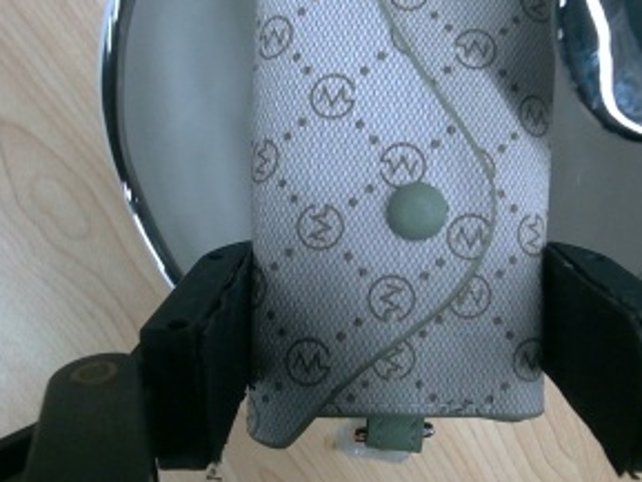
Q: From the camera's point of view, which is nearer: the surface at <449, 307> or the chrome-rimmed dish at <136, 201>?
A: The surface at <449, 307>, it seems.
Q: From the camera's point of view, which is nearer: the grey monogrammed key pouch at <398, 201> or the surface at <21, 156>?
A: The grey monogrammed key pouch at <398, 201>, it seems.
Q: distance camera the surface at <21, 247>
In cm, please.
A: Somewhere near 17.4 centimetres.
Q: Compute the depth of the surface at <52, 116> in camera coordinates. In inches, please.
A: It's about 6.6 inches away.
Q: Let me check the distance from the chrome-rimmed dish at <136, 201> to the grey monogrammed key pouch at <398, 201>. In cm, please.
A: Straight line: 6.1 centimetres.
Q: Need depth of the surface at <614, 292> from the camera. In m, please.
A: Somewhere near 0.071 metres.
